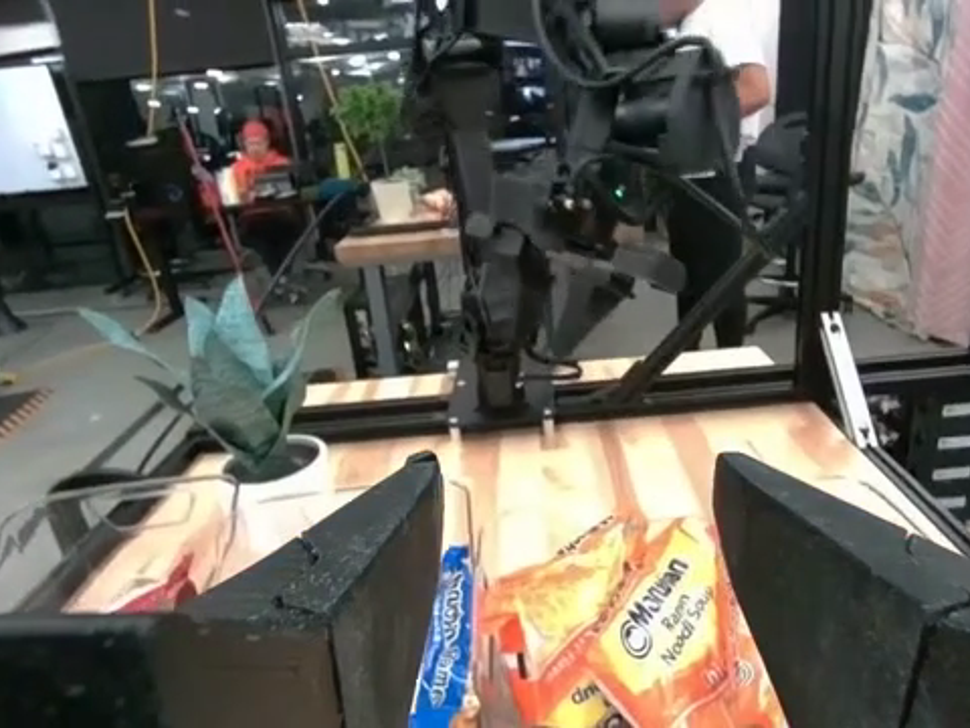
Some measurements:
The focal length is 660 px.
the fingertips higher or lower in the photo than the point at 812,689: higher
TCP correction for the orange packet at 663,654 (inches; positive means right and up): (3, -8)
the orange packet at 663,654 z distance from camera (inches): 14
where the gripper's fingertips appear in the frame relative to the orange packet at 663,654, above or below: above
